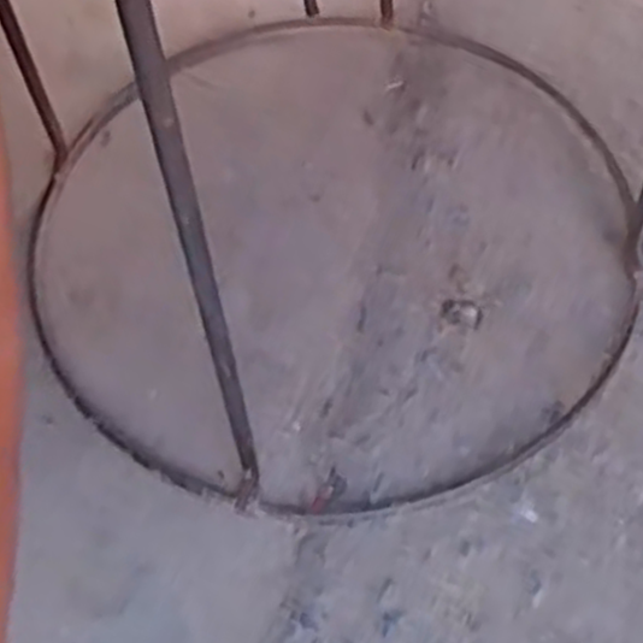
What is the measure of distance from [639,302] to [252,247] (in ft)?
0.72

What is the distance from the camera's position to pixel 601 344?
50.2 centimetres

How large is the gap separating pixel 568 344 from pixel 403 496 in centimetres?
12.4

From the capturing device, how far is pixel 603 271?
0.52 meters

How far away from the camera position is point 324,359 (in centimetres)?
50.6

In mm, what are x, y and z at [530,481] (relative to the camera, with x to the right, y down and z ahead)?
(103, 78, 463)

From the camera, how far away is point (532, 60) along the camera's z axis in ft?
2.02

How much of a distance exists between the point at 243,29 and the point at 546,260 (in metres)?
0.26

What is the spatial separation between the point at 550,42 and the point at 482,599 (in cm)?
37.4

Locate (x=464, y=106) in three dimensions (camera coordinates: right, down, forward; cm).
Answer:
(9.1, -13.7, 59.3)

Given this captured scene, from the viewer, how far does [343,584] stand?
44.4cm

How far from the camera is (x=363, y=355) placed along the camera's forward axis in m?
0.51

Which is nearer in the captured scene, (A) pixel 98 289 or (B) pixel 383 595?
(B) pixel 383 595

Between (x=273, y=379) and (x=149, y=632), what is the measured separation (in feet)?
0.44

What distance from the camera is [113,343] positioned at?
51.2 centimetres

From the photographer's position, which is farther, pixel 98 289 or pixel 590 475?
pixel 98 289

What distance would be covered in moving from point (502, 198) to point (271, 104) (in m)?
0.16

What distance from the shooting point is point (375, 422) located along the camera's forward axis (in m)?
0.49

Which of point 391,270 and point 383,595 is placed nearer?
point 383,595

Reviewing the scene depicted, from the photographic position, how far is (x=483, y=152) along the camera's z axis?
1.877 ft

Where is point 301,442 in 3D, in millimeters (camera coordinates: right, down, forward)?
(-9, 61, 484)
